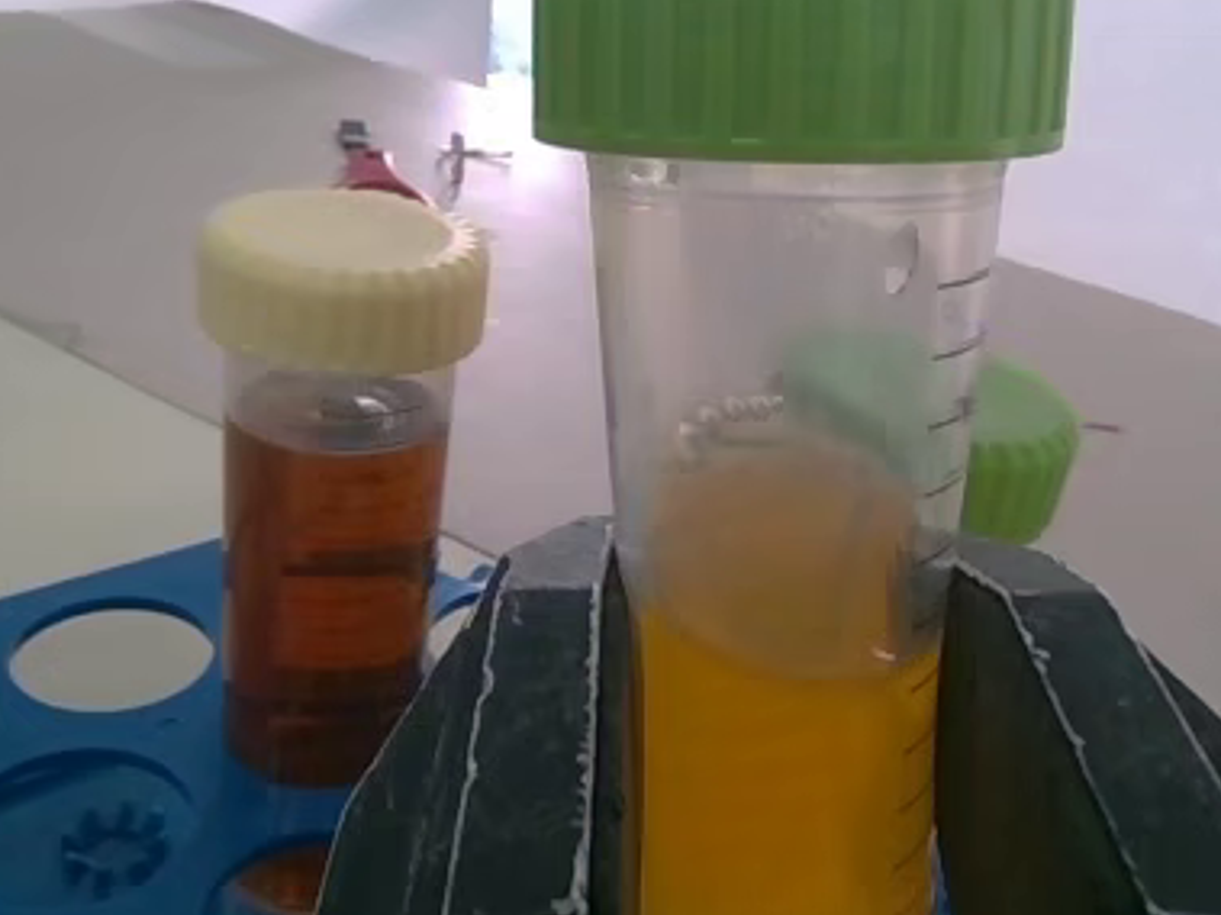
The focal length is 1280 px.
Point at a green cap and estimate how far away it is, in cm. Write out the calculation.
Position in the image: (684, 49)
Endpoints: (536, 49), (1067, 49)
Size in pixels = 1067 - 536 = 531 px
True size ≈ 3.2 cm
Depth = focal length * true size / size in pixels = 1280 * 3.2 / 531 = 7.7 cm
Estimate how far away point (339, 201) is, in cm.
16.7
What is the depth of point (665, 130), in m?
0.073
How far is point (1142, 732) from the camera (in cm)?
6.8
